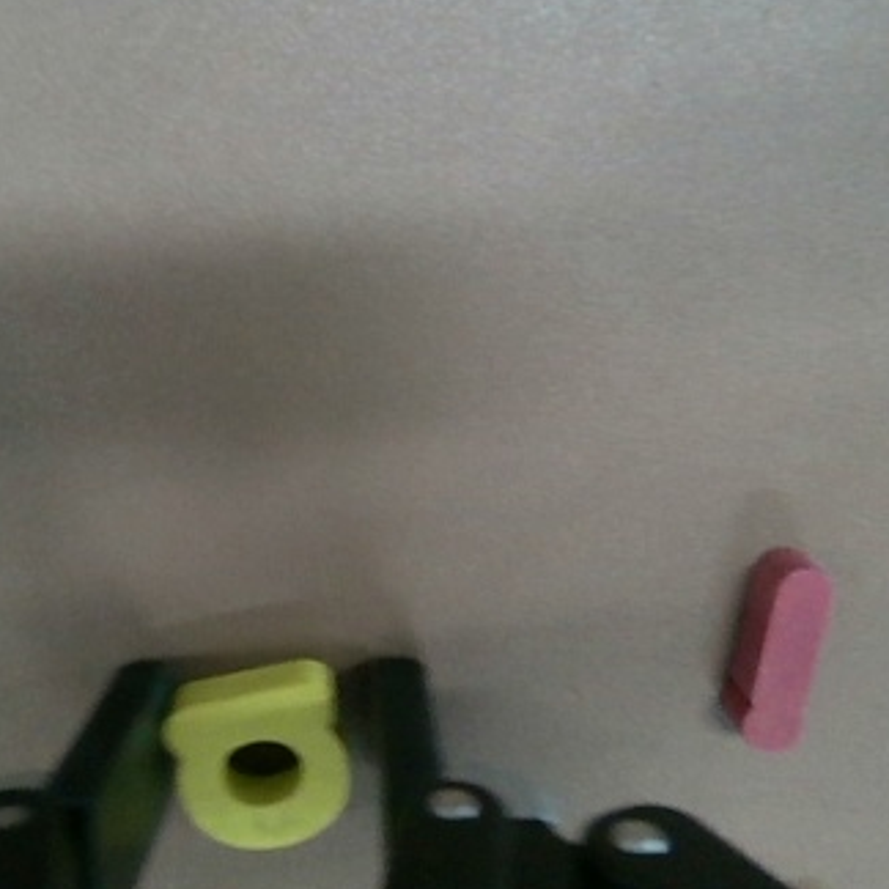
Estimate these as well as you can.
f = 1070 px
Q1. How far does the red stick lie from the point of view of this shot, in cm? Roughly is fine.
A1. 15

